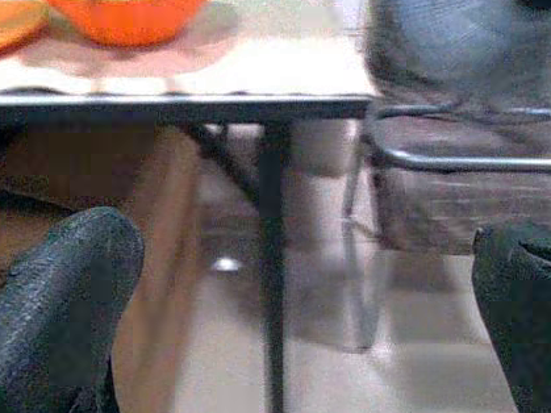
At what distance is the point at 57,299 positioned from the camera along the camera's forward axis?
68mm

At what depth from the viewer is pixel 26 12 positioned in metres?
0.511

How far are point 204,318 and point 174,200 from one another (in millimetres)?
357

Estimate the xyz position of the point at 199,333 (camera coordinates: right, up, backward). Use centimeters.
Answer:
(-15.1, -25.2, -106.4)

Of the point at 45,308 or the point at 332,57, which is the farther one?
the point at 332,57

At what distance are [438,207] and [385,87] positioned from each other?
0.879 feet

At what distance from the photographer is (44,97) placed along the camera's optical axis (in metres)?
0.368

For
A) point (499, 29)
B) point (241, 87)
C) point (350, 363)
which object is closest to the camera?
point (241, 87)

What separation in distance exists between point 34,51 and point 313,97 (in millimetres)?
243

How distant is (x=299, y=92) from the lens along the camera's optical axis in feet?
1.261

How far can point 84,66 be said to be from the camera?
0.420m

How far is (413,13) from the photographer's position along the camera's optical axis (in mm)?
769

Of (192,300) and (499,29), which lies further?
(192,300)

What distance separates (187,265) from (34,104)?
65.9 cm

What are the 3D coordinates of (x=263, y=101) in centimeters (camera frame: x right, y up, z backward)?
(-0.8, 7.3, -37.5)

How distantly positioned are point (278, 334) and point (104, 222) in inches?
20.68

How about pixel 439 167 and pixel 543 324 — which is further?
pixel 439 167

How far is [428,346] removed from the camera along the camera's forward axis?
103.0cm

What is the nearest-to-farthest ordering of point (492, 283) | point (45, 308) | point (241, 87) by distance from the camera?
point (45, 308), point (492, 283), point (241, 87)

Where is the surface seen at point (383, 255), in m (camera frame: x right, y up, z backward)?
(0.186, -0.086, -0.934)

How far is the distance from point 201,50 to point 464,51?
48.0cm

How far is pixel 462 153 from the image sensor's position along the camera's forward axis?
0.864 m

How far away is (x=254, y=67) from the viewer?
0.427m
